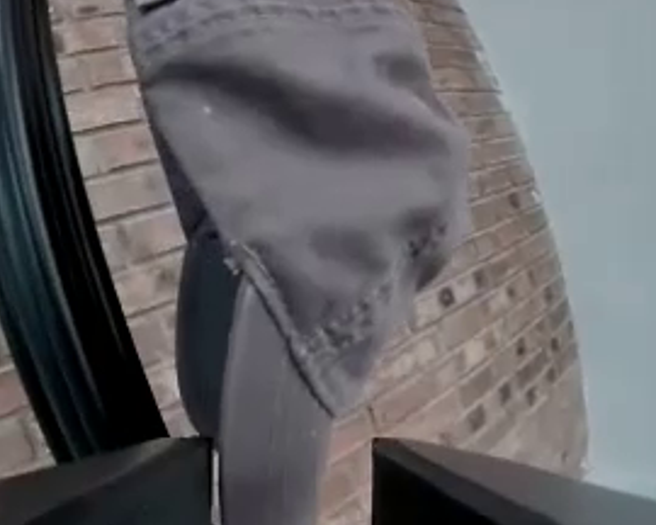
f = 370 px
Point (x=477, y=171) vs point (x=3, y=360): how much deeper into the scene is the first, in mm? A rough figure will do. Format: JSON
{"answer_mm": 429}
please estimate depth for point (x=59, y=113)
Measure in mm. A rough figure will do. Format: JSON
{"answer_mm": 128}
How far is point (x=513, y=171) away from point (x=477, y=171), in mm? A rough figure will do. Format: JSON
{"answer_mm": 147}
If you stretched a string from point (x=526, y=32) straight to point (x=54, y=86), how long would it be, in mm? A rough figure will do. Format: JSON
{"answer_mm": 990}
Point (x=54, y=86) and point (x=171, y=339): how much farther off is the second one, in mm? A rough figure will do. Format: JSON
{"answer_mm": 285}
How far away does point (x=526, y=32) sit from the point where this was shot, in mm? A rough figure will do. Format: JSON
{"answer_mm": 754}
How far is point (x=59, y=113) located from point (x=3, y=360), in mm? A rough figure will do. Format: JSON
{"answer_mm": 352}
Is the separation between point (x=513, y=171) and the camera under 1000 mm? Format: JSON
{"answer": true}
